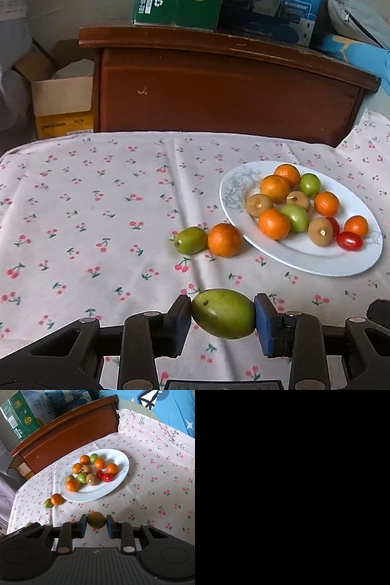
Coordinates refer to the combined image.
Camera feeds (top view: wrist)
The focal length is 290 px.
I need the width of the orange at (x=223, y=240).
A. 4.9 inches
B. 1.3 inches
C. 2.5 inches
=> B
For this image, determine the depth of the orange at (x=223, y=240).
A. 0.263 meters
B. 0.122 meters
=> A
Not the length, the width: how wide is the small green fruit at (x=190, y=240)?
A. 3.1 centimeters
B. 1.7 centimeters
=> A
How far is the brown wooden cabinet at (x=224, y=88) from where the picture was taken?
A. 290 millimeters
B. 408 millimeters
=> B
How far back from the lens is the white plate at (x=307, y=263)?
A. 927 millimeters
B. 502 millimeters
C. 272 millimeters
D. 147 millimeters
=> C
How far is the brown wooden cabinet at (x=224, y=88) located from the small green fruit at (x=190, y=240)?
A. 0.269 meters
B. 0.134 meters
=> A
